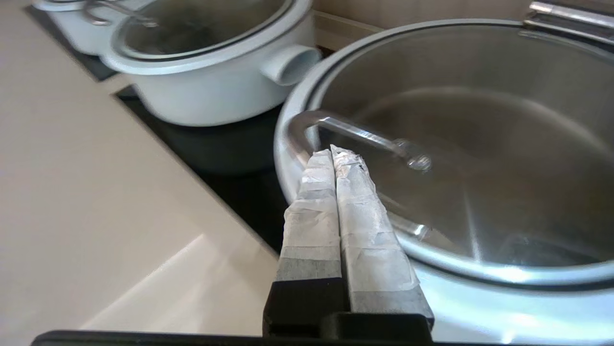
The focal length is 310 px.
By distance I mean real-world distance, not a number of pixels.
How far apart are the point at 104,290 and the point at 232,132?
25.7cm

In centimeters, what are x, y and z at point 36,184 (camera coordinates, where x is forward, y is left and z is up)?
(45.6, 40.5, -1.7)

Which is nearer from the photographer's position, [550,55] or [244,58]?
[550,55]

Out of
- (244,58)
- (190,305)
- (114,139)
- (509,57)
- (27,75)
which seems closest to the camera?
(190,305)

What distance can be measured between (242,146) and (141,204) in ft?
0.502

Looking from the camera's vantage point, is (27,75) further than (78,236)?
Yes

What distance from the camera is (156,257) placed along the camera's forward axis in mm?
340

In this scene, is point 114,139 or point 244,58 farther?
point 114,139

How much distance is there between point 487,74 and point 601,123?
0.391 ft

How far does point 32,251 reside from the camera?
0.373 metres

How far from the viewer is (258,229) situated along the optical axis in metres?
0.348

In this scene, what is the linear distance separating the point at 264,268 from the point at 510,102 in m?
0.336

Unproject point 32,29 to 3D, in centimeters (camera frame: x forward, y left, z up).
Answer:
(90.3, 81.0, 42.4)

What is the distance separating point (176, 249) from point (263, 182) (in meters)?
0.127

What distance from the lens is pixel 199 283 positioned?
311 millimetres

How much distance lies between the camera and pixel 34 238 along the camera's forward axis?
386 millimetres

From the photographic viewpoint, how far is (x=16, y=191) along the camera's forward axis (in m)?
0.452

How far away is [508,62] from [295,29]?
0.276 m

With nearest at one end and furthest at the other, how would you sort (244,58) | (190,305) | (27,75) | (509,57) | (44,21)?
(190,305) < (509,57) < (244,58) < (27,75) < (44,21)

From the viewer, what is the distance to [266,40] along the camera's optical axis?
409mm

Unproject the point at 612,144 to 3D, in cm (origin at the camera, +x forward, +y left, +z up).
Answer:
(29.4, -29.5, 2.8)

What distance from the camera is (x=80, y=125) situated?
54.6 cm

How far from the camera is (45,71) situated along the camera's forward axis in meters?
0.706
